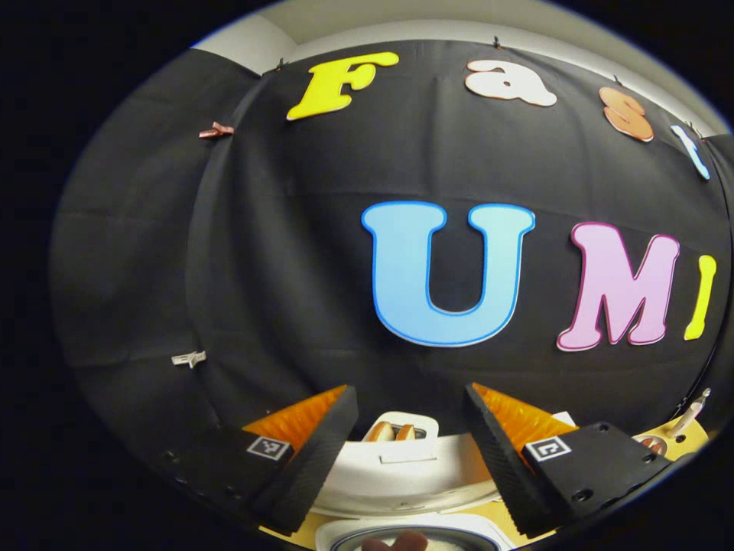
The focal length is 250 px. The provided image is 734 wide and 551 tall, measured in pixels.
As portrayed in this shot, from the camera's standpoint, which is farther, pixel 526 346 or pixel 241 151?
pixel 241 151

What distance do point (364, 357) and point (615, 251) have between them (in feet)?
1.911

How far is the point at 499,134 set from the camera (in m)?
0.373

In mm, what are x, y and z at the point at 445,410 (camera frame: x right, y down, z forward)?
(157, 333, 434)

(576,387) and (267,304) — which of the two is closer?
(576,387)

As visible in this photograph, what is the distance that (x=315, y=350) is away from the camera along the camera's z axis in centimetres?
51.8

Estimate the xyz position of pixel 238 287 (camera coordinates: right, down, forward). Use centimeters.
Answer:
(-33.6, 3.2, 57.1)

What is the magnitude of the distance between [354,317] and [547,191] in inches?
18.99

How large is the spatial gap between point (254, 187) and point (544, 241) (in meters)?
0.666

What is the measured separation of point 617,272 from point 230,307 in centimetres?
89.9

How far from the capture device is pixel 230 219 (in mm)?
573

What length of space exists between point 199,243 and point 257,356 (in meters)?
0.379

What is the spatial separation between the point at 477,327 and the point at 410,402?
240 millimetres

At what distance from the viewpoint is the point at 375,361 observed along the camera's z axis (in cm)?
48.3

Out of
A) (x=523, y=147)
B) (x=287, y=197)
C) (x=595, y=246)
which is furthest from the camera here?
(x=287, y=197)

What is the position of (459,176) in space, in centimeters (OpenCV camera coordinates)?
(17.0, -21.8, 40.8)

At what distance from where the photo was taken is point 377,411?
0.488 metres

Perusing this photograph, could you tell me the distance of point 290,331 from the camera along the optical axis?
1.740 ft

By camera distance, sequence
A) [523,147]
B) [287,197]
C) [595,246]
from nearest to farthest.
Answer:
[595,246] < [523,147] < [287,197]

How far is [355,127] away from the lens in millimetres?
470

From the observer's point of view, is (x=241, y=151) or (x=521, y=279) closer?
(x=521, y=279)

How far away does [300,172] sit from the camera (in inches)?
20.17

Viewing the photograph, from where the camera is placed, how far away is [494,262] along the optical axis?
396mm
